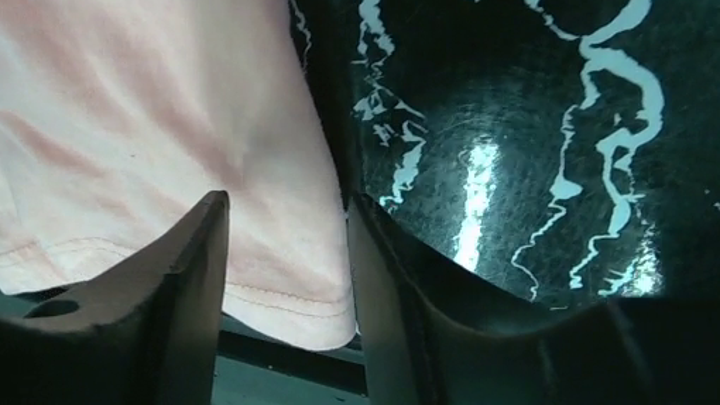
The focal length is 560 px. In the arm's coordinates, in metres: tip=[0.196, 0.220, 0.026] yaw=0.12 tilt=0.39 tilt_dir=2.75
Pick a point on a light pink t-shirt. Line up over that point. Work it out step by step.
Light pink t-shirt: pixel (64, 43)
Spot straight below the gripper: (296, 188)
Error right in the image: about -0.064 m
Error up in the image: about 0.037 m
Image right, in the arm's axes = (cos(yaw), sin(yaw)) = (cos(0.12), sin(0.12)) = (0.993, 0.120)
Image up, in the arm's axes = (-sin(yaw), cos(yaw)) = (-0.120, 0.993)
Move = error right * image right + error up * image up = -0.064 * (0.993, 0.120) + 0.037 * (-0.120, 0.993) = (-0.068, 0.029) m
Target = tip + move = (0.196, 0.220) + (-0.068, 0.029) = (0.128, 0.249) m
Distance to move = sqrt((-0.068)^2 + 0.029^2) = 0.074 m
Lined up to begin with (within 0.02 m)? 0.074 >= 0.02, so no
